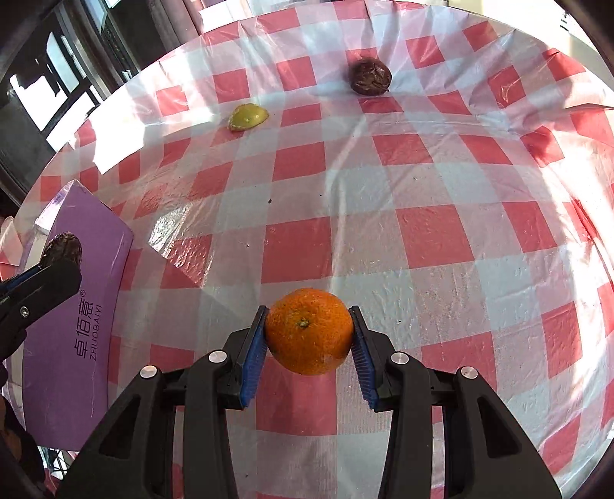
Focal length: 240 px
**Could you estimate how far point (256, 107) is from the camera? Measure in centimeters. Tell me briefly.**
29.6 cm.

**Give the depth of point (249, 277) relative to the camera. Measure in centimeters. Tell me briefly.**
Roughly 18.6 cm.

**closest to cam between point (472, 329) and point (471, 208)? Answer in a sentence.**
The nearer one is point (472, 329).

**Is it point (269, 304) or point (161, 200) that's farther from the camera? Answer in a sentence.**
That would be point (161, 200).

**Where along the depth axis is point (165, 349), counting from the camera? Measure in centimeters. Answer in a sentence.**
I'd estimate 17.0 cm.

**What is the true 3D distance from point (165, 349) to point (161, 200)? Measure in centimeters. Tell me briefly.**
20.5 cm or so.

